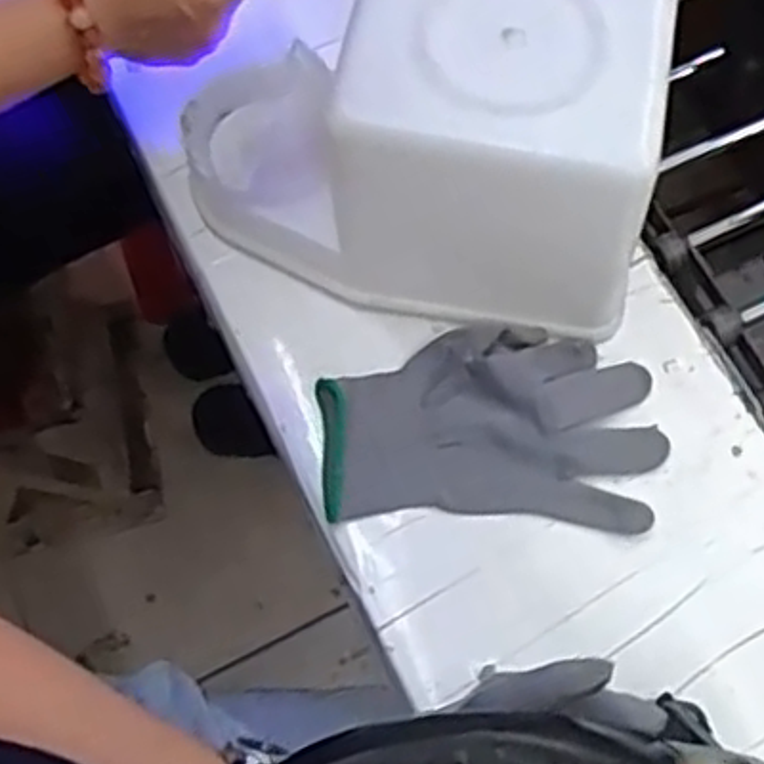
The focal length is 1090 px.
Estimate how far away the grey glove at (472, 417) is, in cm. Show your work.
Opposite edges: (322, 426), (669, 441)
True size: about 18.3 cm
Size in pixels = sqrt((669 - 322)^2 + (441 - 426)^2) = 347 px
Distance = focal length * true size / size in pixels = 1090 * 18.3 / 347 = 57.5 cm
